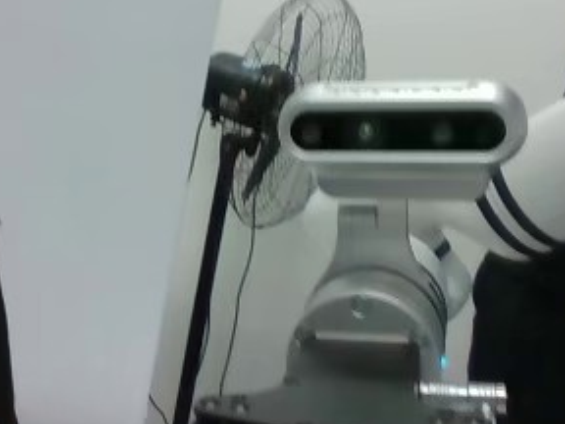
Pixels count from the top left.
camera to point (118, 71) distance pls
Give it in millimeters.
799 millimeters

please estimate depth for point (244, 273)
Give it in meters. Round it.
2.81 meters

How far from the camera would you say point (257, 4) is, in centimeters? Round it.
246 centimeters

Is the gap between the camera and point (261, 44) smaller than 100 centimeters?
No

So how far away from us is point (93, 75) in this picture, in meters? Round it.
0.80 meters

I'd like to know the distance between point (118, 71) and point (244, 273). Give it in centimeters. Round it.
202 centimeters

